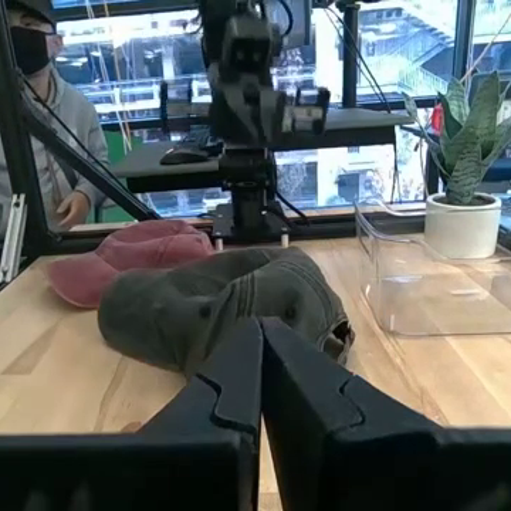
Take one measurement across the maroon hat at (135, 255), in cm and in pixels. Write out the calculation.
Real size: about 20.5 cm
Opposite edges: (56, 292), (194, 228)
Apparent size = sqrt((194 - 56)^2 + (292 - 228)^2) = 152 px
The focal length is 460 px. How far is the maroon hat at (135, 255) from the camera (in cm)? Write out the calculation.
Distance = focal length * real size / apparent size = 460 * 20.5 / 152 = 62.0 cm
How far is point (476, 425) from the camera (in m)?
0.337
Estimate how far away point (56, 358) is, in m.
0.471
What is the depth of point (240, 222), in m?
0.757
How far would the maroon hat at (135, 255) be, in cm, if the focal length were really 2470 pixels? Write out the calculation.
Distance = focal length * real size / apparent size = 2470 * 20.5 / 152 = 333.1 cm
